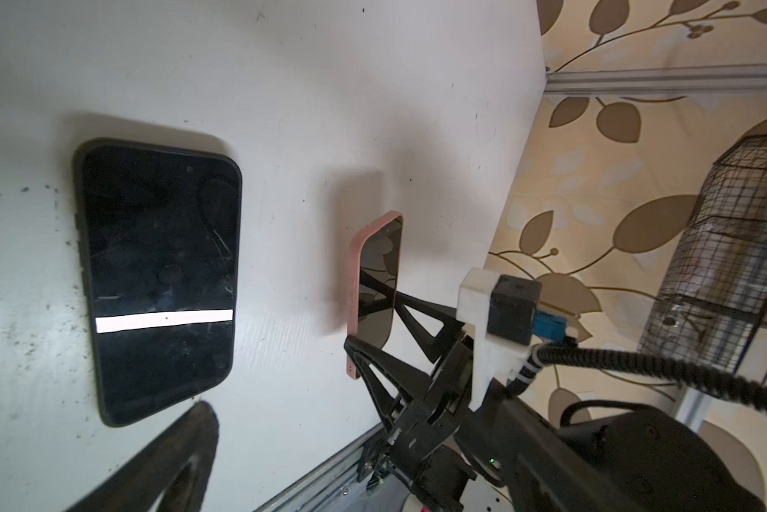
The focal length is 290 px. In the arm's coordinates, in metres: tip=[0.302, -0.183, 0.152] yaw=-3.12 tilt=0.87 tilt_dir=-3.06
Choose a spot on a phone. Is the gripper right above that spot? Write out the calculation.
Phone: at (376, 284)
Going straight down, the gripper lands at: (185, 287)
Offset right in the picture ≈ 0.141 m
Offset up in the picture ≈ -0.044 m
Picture right, in the arm's axes = (cos(yaw), sin(yaw)) = (cos(-3.12), sin(-3.12)) = (-1.000, -0.022)
Picture up, in the arm's axes = (-sin(yaw), cos(yaw)) = (0.022, -1.000)
Move = offset right × picture right + offset up × picture up = 0.141 × (-1.000, -0.022) + (-0.044) × (0.022, -1.000) = (-0.142, 0.041) m
Target = tip + move = (0.302, -0.183) + (-0.142, 0.041) = (0.160, -0.142) m
Length of the move = √((-0.142)² + 0.041²) = 0.148 m
Lined up (within 0.02 m)? 0.148 ≥ 0.02, so no
